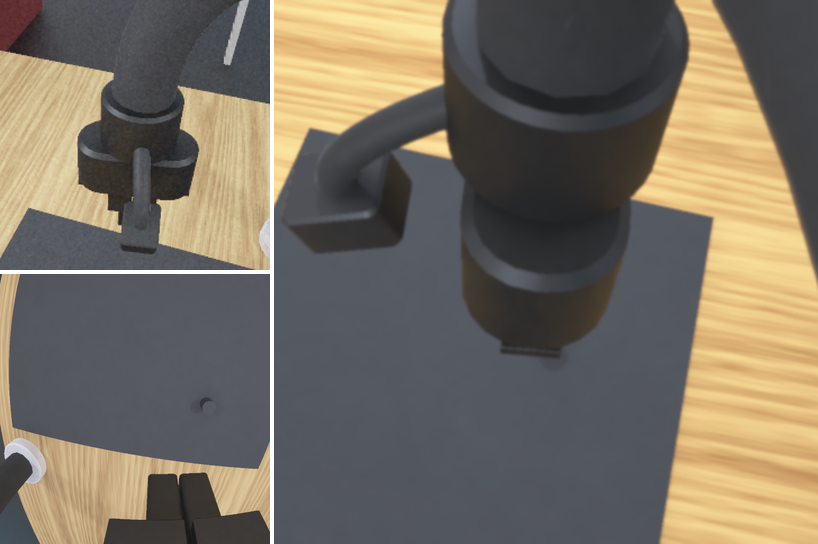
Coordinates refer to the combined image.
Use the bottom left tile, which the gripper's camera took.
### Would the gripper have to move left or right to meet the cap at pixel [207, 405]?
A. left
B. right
B.

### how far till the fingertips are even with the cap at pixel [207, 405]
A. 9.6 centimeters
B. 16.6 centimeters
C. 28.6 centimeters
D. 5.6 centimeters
B.

